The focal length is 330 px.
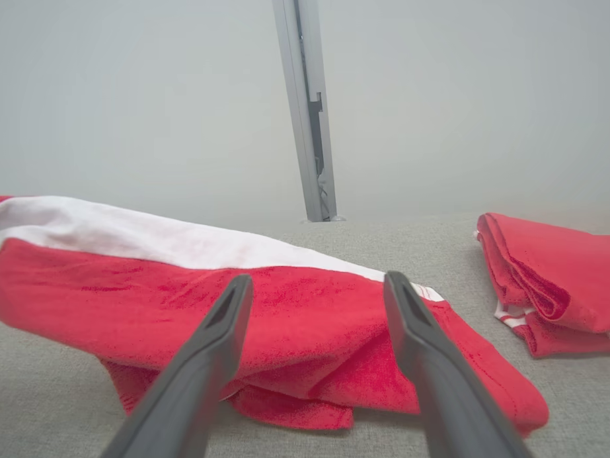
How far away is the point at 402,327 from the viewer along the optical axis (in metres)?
0.080

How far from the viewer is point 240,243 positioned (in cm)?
19.1

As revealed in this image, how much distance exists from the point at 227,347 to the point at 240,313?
12mm

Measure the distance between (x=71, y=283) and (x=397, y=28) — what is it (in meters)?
0.616

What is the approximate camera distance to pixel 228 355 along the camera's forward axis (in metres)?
0.081

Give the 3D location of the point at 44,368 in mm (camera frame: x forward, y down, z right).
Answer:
(244, 108, -202)

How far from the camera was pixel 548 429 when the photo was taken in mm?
154

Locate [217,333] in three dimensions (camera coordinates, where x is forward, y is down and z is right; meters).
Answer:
(0.079, 0.026, -0.022)

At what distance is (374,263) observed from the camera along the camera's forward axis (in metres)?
0.312

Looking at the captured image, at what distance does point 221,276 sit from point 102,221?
0.064m

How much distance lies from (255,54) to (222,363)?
0.650 m

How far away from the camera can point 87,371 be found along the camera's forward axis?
23.5 centimetres

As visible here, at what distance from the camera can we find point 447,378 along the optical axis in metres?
0.065

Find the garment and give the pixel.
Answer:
[154,287]

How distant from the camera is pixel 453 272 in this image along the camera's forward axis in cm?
28.5

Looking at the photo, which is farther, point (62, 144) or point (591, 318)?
point (62, 144)

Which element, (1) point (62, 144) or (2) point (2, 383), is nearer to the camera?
(2) point (2, 383)

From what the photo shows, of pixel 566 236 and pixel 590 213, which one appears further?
pixel 590 213
